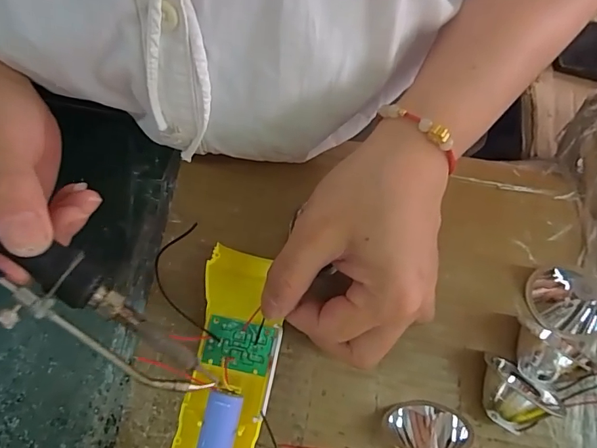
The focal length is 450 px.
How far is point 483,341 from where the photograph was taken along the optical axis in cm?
28.1

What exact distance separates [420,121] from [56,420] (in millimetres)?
245

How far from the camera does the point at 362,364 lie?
0.754ft

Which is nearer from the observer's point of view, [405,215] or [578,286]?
[405,215]

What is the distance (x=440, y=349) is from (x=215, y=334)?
0.136 m

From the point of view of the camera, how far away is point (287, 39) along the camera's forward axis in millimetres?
191

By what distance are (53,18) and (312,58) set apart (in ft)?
0.360

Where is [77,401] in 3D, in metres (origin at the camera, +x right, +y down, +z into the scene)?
(-0.125, 0.100, 0.241)

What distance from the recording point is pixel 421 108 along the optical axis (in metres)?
0.211

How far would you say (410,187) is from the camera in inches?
8.27

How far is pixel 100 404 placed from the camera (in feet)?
0.796

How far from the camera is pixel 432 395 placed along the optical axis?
0.270 meters

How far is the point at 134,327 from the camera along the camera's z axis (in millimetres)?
188

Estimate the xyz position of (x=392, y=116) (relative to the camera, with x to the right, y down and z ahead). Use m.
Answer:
(0.042, -0.050, 0.216)

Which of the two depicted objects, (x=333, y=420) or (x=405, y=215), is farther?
(x=333, y=420)

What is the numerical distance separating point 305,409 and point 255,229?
10.7 centimetres

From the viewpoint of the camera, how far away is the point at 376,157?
0.209m

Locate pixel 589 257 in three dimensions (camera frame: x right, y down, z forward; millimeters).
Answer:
(172, 20, 294)

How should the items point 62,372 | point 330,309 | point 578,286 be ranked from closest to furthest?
1. point 330,309
2. point 62,372
3. point 578,286

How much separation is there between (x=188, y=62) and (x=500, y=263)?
22.1 cm

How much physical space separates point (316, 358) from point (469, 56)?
0.174 metres

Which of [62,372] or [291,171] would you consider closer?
[62,372]

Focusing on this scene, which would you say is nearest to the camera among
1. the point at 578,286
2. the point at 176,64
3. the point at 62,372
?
the point at 176,64
